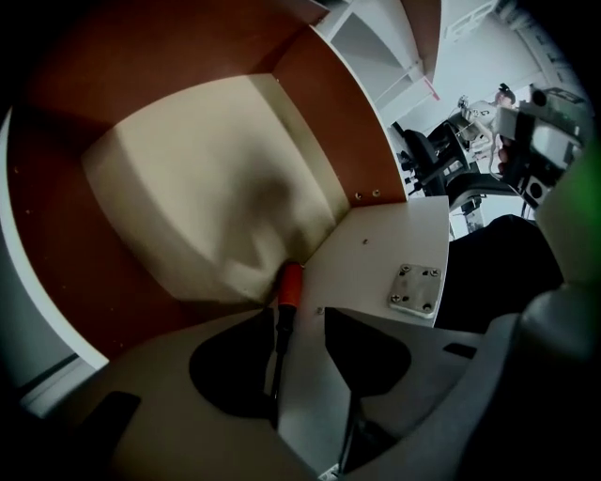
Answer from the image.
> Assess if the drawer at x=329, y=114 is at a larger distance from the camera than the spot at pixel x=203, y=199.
yes
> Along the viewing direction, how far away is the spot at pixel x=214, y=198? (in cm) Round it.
Around 14 cm.
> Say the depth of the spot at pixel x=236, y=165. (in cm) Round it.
Its depth is about 15 cm.
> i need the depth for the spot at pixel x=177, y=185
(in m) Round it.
Somewhere near 0.12 m.
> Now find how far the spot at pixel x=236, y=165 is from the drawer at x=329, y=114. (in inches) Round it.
~6 in
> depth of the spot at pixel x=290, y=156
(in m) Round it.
Close to 0.18 m.
